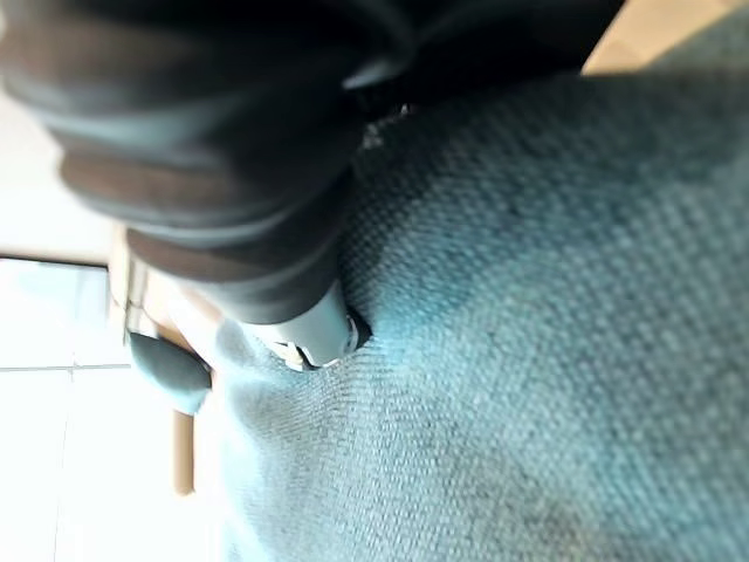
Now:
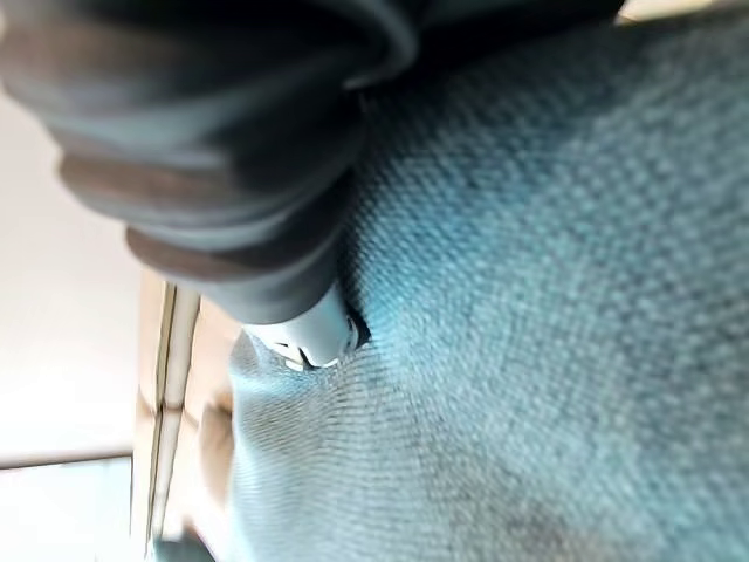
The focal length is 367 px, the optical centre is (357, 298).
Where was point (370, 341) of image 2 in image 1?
moved
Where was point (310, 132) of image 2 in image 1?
on the gripper
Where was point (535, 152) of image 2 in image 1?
moved
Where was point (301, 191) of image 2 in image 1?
on the gripper
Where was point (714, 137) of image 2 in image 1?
out of view
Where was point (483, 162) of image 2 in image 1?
moved
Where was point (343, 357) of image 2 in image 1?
moved
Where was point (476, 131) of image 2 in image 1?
moved
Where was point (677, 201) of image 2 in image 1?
out of view
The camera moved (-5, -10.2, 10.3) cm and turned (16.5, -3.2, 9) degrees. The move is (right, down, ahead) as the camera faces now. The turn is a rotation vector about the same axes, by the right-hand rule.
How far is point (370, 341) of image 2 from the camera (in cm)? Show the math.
In image 1: it moved, so can't triangulate
Depth by eye ≈ 10.3 cm
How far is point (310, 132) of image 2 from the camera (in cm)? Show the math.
In image 1: it moves with the camera, so can't triangulate
Depth by eye ≈ 5.9 cm
